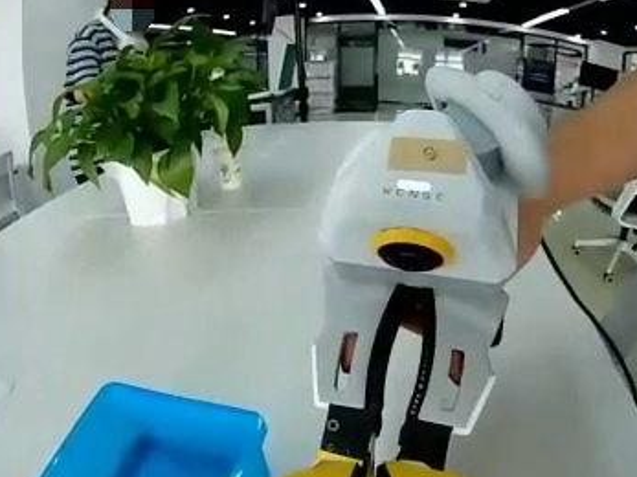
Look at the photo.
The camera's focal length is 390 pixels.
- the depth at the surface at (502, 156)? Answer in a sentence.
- In this image, the depth of the surface at (502, 156) is roughly 0.121 m.
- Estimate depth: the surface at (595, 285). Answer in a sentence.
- Relative to the camera, the surface at (595, 285) sits at a depth of 1.671 m.
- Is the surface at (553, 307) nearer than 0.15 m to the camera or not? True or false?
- False
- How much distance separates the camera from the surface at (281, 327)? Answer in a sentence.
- From the look of it, the surface at (281, 327) is 0.357 m from the camera.
